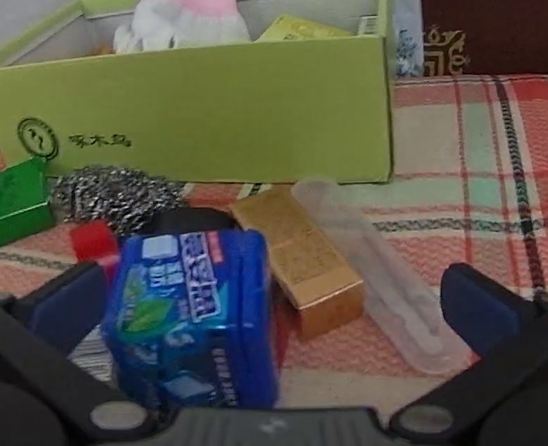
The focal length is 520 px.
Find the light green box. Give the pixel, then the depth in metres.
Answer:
(200, 111), 0.285 metres

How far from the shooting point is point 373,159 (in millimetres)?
284

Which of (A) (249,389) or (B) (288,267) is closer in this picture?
(A) (249,389)

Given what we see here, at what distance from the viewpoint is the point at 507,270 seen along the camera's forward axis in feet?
0.766

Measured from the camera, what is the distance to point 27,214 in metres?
0.295

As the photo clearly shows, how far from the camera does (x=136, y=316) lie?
6.78 inches

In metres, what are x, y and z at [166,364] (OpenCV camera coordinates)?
(-0.036, 0.049, 0.171)

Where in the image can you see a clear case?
[376, 281]

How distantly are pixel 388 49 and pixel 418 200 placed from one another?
8.5 centimetres

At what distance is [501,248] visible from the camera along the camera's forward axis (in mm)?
246

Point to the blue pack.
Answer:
[193, 309]

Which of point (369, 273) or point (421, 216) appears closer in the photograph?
point (369, 273)

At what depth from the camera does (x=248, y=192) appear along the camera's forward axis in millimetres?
309

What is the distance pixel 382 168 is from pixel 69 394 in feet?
0.805

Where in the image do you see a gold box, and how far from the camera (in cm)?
(306, 252), 23.2 cm

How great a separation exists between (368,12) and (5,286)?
31.7cm

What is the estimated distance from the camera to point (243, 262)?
0.618 feet

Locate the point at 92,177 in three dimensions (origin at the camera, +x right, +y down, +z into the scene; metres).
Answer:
(-0.098, -0.023, 0.272)

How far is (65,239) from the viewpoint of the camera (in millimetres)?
298

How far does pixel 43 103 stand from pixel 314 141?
17.4cm

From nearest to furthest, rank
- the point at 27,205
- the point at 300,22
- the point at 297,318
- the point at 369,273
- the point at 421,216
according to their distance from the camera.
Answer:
1. the point at 297,318
2. the point at 369,273
3. the point at 421,216
4. the point at 27,205
5. the point at 300,22
